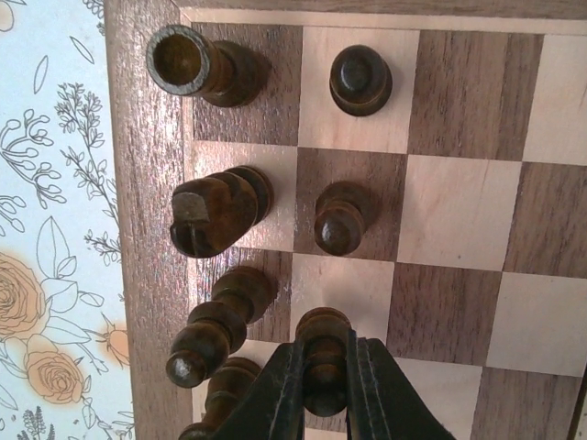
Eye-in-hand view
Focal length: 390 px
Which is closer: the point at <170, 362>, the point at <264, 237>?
The point at <170, 362>
